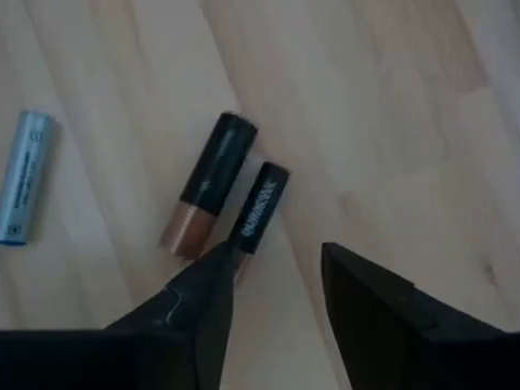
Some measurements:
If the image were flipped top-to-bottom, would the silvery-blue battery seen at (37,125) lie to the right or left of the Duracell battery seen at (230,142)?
Left.

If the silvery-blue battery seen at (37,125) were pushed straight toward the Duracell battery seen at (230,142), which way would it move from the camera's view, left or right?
Right.

